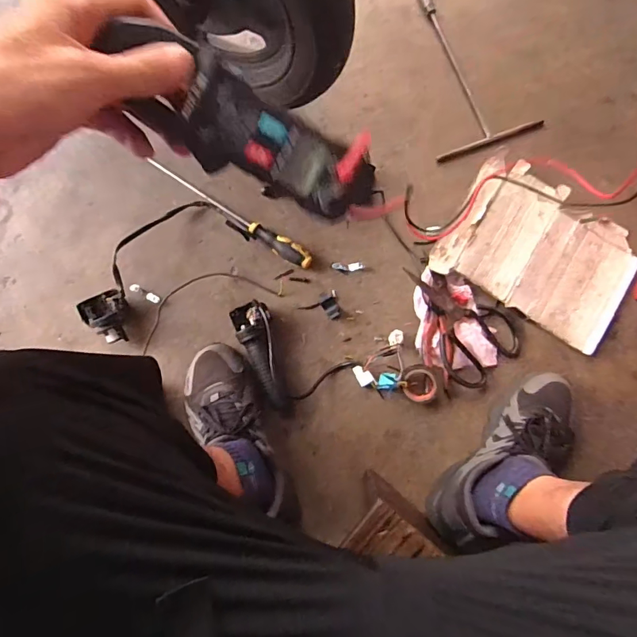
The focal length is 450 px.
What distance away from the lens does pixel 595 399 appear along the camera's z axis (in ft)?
2.36

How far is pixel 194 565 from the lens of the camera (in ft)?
1.03

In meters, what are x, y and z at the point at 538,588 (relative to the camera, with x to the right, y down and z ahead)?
(0.158, 0.193, 0.328)

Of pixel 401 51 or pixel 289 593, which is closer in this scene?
pixel 289 593

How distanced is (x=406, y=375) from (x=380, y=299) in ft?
0.41

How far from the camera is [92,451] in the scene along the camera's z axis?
0.29 metres

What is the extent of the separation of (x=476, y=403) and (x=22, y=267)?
773 mm

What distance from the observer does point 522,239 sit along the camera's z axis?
2.379 feet

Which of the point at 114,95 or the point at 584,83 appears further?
the point at 584,83

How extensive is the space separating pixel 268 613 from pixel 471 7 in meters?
0.94

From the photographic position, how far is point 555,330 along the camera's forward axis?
0.72 m

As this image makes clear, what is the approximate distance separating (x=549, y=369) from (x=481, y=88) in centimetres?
49.5

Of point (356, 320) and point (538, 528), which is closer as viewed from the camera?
point (538, 528)

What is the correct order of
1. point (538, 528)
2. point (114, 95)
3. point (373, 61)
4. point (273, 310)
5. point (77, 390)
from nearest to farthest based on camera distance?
point (114, 95), point (77, 390), point (538, 528), point (273, 310), point (373, 61)

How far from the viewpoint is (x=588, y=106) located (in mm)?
757

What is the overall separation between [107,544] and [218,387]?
361 mm

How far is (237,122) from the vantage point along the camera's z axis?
257mm

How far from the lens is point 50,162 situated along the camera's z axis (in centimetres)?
79.1

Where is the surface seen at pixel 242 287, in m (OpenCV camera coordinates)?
(-0.121, -0.051, 0.717)

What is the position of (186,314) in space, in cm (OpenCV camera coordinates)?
(-21.8, -0.8, 74.1)

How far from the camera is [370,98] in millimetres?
773

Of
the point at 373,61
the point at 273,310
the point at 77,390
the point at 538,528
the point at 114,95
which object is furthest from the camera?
the point at 373,61

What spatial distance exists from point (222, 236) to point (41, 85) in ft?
1.76
